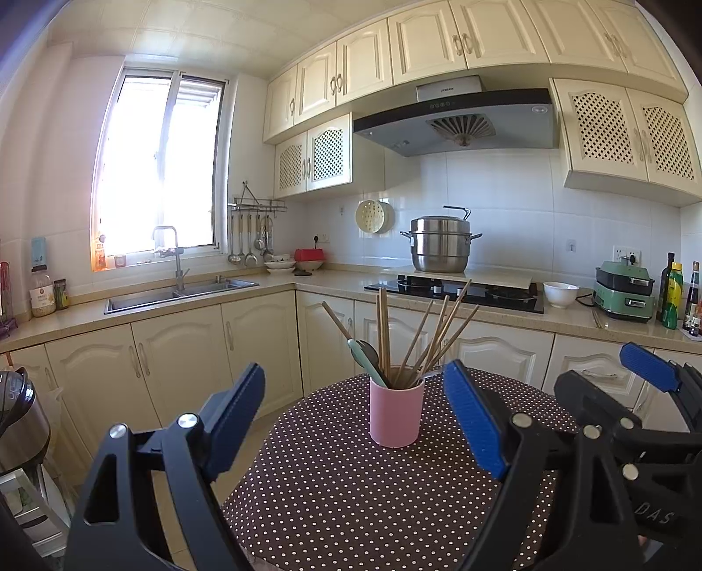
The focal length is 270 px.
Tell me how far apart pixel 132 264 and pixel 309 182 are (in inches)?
48.30

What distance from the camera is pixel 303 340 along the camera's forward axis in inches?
57.36

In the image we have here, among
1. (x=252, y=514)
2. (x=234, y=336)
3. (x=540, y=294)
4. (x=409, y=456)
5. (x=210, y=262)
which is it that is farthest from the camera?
(x=210, y=262)

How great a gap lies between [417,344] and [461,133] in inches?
38.45

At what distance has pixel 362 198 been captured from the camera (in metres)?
1.75

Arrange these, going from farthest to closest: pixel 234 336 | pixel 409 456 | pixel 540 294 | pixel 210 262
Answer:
pixel 210 262, pixel 234 336, pixel 540 294, pixel 409 456

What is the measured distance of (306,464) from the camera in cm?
32.8

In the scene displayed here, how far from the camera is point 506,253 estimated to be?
1226mm

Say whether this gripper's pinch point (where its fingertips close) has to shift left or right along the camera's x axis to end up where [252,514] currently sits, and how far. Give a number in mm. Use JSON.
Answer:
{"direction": "left", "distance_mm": 121}

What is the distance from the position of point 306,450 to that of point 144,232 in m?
1.62

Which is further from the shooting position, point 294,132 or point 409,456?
point 294,132

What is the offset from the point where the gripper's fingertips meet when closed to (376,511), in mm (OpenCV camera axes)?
(28, 227, 117)

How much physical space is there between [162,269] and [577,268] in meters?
2.24

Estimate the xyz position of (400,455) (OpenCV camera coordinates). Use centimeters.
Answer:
(7.1, 24.1, 34.8)

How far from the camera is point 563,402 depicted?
0.09 metres

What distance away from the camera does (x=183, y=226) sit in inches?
57.87

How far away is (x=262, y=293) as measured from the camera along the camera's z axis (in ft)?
4.16

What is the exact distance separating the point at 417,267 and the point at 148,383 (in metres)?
1.29

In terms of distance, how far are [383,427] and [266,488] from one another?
0.626ft

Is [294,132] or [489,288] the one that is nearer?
[489,288]

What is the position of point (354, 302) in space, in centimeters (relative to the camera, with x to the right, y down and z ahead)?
(0.4, 3.6, 118.0)

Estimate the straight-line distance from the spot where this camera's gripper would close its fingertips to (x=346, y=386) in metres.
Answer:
0.45

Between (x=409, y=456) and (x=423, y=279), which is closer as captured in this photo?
(x=409, y=456)

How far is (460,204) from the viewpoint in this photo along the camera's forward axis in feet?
4.39

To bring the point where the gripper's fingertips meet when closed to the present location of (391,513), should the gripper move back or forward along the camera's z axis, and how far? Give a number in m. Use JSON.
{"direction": "forward", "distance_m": 0.112}

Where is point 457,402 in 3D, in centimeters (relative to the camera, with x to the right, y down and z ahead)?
(4.2, 4.4, 9.8)

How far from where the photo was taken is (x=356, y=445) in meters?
0.38
